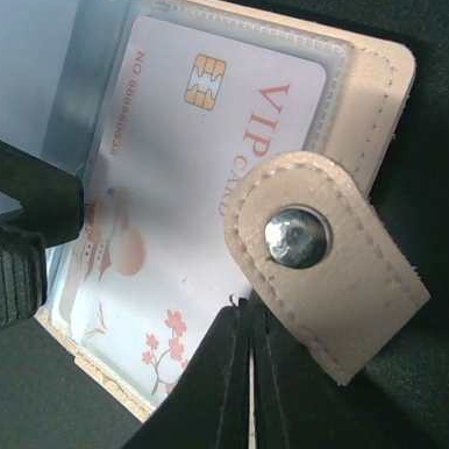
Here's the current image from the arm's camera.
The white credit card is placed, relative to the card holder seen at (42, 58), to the right in this shot.
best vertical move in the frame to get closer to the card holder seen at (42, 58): up
